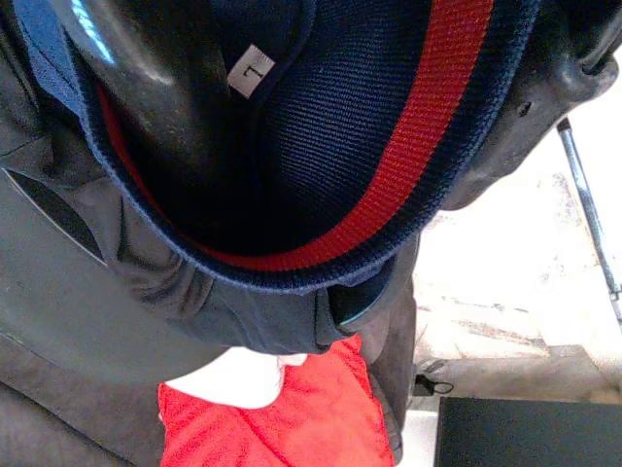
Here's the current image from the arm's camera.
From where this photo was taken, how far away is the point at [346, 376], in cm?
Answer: 68.0 cm
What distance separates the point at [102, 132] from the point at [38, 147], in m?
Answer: 0.158 m
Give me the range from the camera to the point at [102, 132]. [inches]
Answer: 2.2 in
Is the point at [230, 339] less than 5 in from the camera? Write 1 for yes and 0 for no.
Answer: 0
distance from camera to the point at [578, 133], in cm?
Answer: 74.3 cm
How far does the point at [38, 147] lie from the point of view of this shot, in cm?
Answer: 18.0 cm
